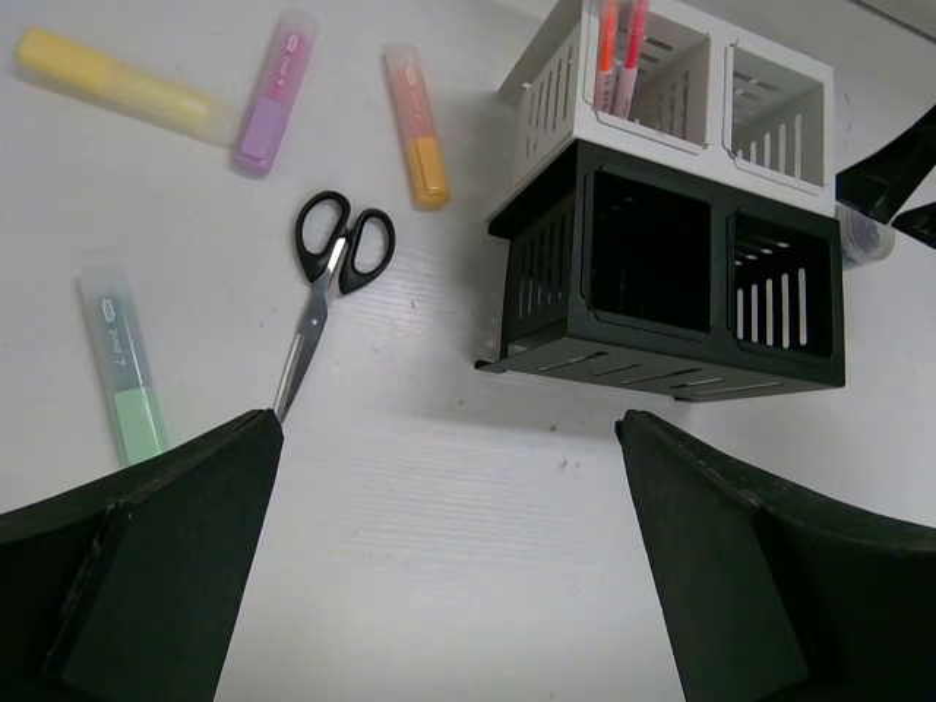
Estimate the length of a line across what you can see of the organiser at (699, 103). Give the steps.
True size: about 21.3 cm
Edges: (512, 105), (832, 109)
Size in the image = sqrt((832 - 512)^2 + (109 - 105)^2) = 320 px
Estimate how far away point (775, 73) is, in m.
0.36
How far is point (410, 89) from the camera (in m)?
0.39
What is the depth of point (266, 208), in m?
0.36
